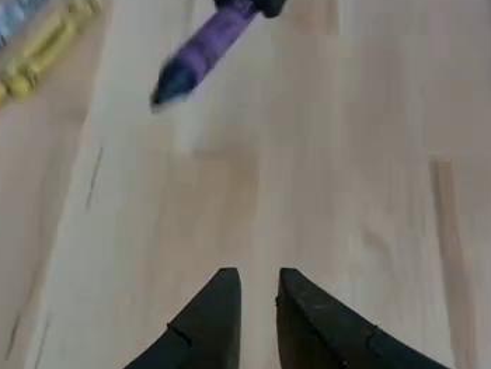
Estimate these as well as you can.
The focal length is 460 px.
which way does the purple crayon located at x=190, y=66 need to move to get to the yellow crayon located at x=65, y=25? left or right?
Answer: left
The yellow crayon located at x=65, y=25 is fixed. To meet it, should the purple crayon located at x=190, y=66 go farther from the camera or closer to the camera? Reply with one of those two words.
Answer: farther
